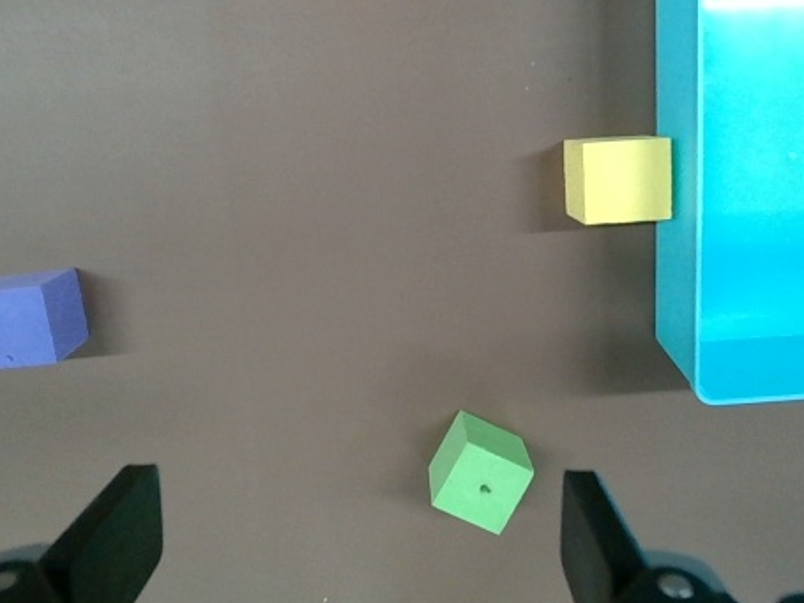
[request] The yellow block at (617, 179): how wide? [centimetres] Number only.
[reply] 7.5
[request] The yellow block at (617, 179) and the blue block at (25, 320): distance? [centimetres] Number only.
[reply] 44.2
